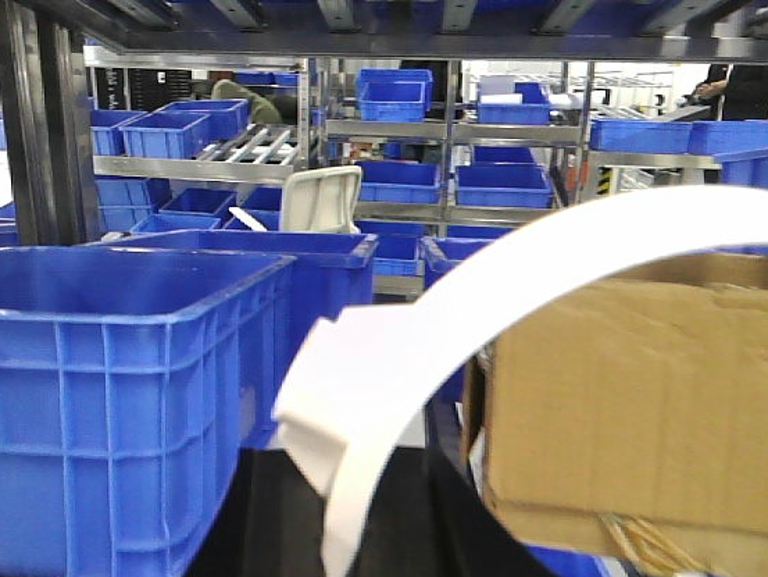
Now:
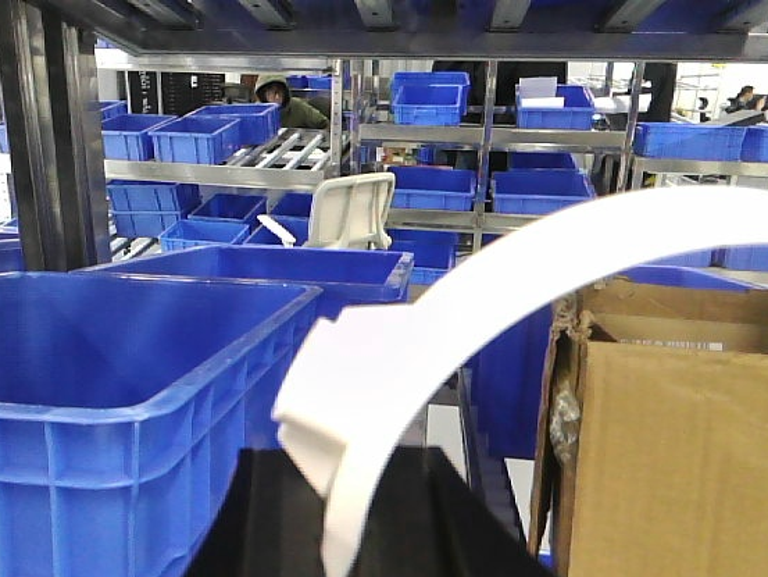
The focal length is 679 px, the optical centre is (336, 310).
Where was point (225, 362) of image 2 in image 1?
[224, 296]
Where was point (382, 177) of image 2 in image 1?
[349, 170]
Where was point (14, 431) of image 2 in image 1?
[77, 334]
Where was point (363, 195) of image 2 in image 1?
[331, 187]
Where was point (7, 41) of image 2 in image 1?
[4, 40]
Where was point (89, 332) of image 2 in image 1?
[90, 299]
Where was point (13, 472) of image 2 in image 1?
[76, 363]
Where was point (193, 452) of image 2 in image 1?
[204, 359]
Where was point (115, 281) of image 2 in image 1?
[114, 253]
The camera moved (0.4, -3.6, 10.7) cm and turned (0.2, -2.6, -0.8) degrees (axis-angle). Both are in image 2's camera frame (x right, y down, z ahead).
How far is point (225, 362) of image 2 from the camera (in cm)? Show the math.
Same point in image 1: (224, 296)
Lens distortion: small
Without the rotation = (224, 296) rotated by (-0.2, 2.6, 0.8) degrees = (256, 297)
Parallax in y = 297 - 362 = -65 px
Pixels from centre = 297 - 310 = -13 px
Depth = (focal length * move down - pixels from centre * move ahead) / parallax = (679 * (-3.6) - (-13) * 10.7) / (-65) = (-2444.4 - (-139.1)) / (-65) = -2305.3 / (-65) = 35.5 cm
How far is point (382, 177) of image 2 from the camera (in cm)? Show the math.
Same point in image 1: (349, 170)
Lens distortion: small
Without the rotation = (349, 170) rotated by (-0.2, 2.6, 0.8) degrees = (382, 173)
Parallax in y = 173 - 177 = -4 px, too small to triangulate
Depth by eye: about 273.0 cm
